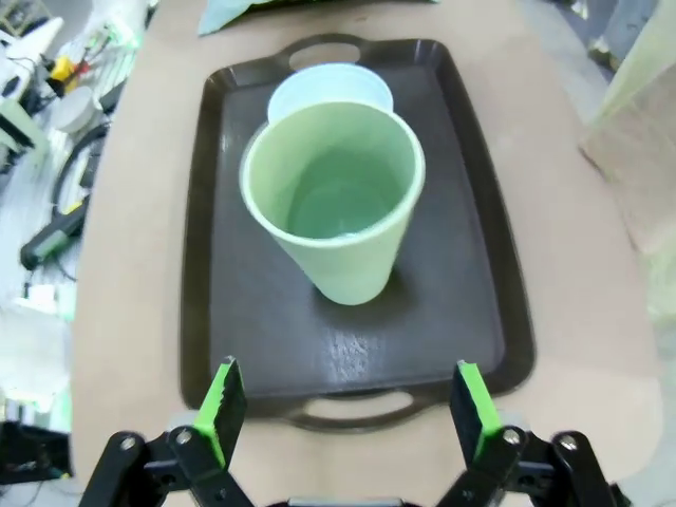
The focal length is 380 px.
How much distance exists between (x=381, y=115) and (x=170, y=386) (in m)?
0.286

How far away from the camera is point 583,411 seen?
26.5 centimetres

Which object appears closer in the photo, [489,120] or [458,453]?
[458,453]

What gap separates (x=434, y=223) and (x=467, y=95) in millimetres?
142

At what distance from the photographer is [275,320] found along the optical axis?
320mm

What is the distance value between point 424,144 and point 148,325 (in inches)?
12.70

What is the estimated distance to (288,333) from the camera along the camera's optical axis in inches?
12.40

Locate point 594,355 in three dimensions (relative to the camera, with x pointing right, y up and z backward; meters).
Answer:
(0.221, -0.082, -0.280)

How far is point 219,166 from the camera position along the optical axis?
379mm

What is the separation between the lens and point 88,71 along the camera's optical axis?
71.3 centimetres

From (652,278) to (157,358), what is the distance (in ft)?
1.574

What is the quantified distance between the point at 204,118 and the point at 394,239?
0.965 feet

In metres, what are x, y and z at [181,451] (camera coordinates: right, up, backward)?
(-0.045, -0.052, -0.091)

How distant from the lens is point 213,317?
32.6cm

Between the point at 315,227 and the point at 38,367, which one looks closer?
the point at 315,227

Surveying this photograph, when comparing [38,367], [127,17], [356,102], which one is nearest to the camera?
[356,102]

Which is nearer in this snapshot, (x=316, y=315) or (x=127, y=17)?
(x=316, y=315)

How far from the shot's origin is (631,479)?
23.4cm

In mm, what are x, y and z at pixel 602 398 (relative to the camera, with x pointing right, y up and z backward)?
(227, -119, -266)

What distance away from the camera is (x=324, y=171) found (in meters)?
0.246

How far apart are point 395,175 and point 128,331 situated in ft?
0.967

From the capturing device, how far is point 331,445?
283 mm

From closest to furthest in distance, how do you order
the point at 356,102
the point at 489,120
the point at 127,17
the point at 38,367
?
the point at 356,102 → the point at 489,120 → the point at 38,367 → the point at 127,17
